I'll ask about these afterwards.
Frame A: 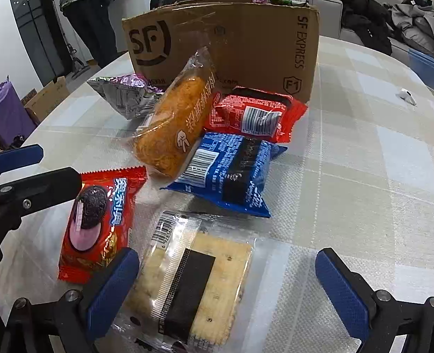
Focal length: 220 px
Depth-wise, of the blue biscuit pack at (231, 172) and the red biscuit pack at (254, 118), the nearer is the blue biscuit pack.
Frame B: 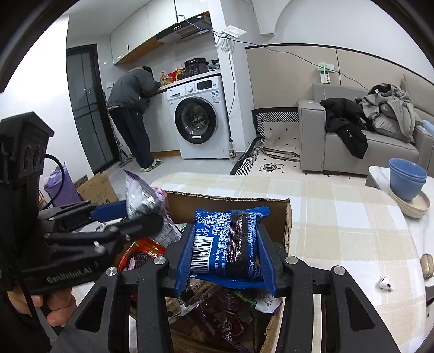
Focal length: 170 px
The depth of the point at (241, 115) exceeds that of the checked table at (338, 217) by 55 inches.
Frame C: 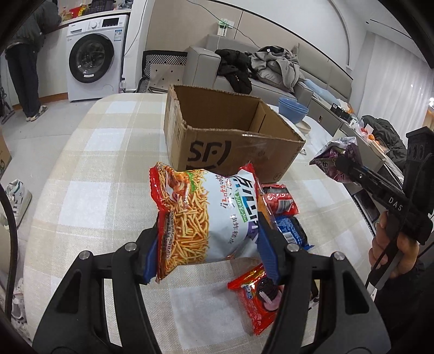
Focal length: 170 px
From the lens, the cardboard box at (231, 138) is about 9 inches away.
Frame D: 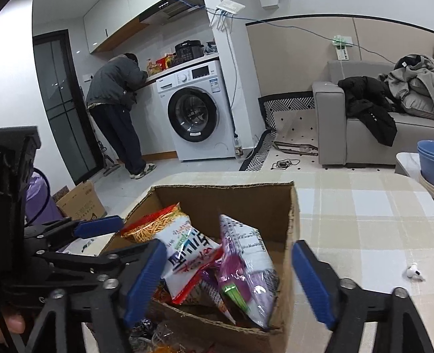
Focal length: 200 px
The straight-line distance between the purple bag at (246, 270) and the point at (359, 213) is 11 inches.
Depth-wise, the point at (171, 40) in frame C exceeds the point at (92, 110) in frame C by 57 inches.
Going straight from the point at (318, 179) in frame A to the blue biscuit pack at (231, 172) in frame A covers 3 inches.
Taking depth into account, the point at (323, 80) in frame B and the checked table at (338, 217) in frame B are 76 inches apart.
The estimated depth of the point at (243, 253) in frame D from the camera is 5 inches.
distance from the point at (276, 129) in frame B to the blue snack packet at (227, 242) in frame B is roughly 85 inches
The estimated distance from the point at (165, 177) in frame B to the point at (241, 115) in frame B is 55 inches.
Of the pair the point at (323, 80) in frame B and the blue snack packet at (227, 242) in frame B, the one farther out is the point at (323, 80) in frame B.
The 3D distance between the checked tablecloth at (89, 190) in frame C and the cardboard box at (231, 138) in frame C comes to 9 inches.
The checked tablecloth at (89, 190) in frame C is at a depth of 9 inches.
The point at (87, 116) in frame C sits 14 inches from the camera.
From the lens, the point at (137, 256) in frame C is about 3 inches away.
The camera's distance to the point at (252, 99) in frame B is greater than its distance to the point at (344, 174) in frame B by 27 inches.
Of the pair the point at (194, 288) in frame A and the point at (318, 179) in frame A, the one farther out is the point at (318, 179) in frame A.
